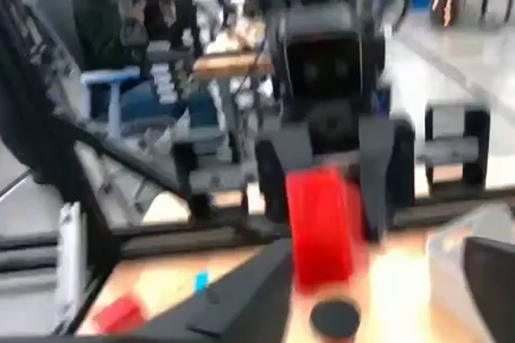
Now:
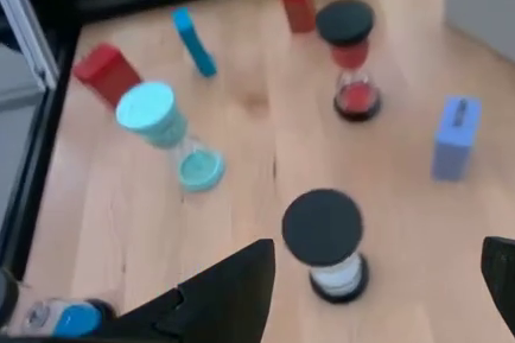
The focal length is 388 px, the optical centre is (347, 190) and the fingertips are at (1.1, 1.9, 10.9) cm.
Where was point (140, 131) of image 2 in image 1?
out of view
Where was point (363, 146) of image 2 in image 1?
out of view
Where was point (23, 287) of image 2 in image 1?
out of view
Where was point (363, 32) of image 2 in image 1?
[351, 330]
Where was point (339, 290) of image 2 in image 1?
out of view
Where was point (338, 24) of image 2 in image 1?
[331, 321]
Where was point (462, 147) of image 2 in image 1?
out of view
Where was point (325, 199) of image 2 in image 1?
out of view
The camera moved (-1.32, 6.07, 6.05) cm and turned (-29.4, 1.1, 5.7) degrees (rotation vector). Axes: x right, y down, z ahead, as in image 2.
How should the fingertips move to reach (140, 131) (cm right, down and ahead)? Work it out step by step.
In image 1: out of view, so can't triangulate
Depth: about 27.6 cm
Right of the camera = (x - centre x) * depth / focal length = (140 - 347) * 27.6 / 388 = -14.7 cm
Down from the camera = (y - centre y) * depth / focal length = (131 - 190) * 27.6 / 388 = -4.2 cm
From the fingertips = (right, down, depth) - fingertips = (-14.7, -4.2, 27.6) - (1.1, 1.9, 10.9) = (-15.8, -6.1, 16.7) cm
Between the fingers? no
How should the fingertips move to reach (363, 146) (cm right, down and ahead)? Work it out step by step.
In image 1: out of view, so can't triangulate
Depth: about 36.1 cm
Right of the camera = (x - centre x) * depth / focal length = (363 - 347) * 36.1 / 388 = 1.5 cm
Down from the camera = (y - centre y) * depth / focal length = (146 - 190) * 36.1 / 388 = -4.1 cm
From the fingertips = (right, down, depth) - fingertips = (1.5, -4.1, 36.1) - (1.1, 1.9, 10.9) = (0.4, -6.0, 25.2) cm
Between the fingers? no
